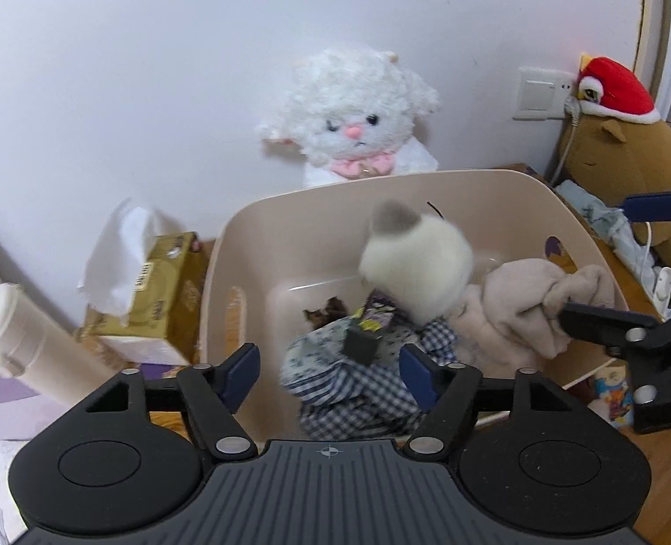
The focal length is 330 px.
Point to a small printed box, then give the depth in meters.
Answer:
(371, 331), 0.209 meters

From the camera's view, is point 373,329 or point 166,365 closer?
point 373,329

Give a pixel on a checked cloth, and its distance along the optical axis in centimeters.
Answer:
[353,388], 20.7 centimeters

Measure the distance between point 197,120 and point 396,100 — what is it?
198mm

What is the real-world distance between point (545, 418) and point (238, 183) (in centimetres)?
37.0

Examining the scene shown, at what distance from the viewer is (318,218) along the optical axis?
28.9 centimetres

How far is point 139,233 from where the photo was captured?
29.3 centimetres

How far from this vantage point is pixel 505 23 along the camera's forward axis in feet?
0.952

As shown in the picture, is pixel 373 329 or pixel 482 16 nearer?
pixel 373 329

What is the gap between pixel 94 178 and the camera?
27.9 cm

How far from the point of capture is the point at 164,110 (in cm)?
26.6

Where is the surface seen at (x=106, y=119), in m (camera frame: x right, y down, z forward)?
(-0.231, -0.154, 0.242)

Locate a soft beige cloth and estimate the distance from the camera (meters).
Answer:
(525, 309), 0.212 meters

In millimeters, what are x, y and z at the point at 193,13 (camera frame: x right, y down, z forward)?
(-128, -235, 205)

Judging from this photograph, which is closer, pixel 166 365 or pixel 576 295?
pixel 576 295

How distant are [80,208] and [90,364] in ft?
0.617

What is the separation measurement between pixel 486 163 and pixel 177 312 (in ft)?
1.605

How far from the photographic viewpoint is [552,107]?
0.408 metres

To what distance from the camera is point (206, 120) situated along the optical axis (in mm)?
292

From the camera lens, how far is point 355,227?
11.86 inches
